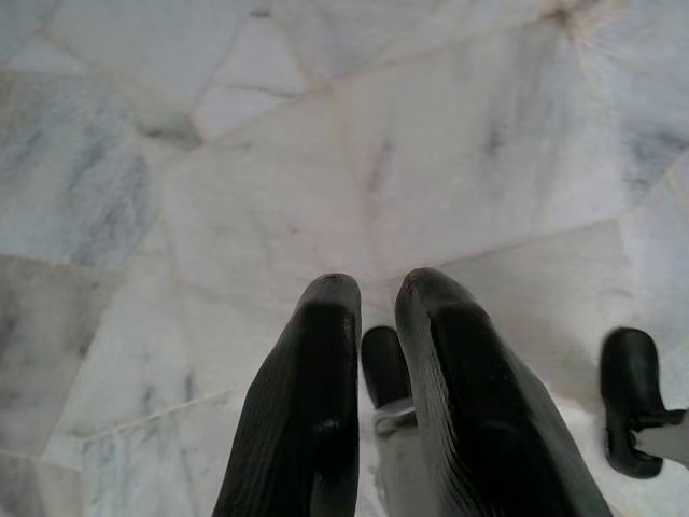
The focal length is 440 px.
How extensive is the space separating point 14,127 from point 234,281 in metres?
0.56

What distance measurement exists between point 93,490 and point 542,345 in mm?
749

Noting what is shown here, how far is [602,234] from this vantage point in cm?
63.3

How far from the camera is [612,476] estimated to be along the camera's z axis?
0.62m

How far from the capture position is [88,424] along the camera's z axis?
721mm

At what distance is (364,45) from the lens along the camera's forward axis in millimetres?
697

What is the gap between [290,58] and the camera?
715 millimetres

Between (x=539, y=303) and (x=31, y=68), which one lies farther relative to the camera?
(x=31, y=68)

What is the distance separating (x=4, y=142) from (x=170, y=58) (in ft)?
1.20

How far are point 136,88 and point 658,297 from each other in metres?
0.93

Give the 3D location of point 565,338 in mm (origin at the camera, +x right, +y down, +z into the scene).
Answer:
(314, 114, 633)

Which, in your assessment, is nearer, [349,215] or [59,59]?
[349,215]

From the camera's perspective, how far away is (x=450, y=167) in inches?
26.21

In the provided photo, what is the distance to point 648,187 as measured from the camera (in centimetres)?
62.9

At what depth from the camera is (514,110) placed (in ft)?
2.17

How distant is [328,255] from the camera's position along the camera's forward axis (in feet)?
2.23

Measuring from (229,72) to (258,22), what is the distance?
100 millimetres

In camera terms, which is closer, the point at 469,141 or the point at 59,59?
the point at 469,141

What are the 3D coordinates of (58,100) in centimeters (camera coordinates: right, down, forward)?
(-55.8, -30.7, 83.3)

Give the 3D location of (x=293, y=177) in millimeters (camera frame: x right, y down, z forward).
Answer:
(-88, -132, 696)

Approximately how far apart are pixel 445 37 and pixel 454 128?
0.490 ft
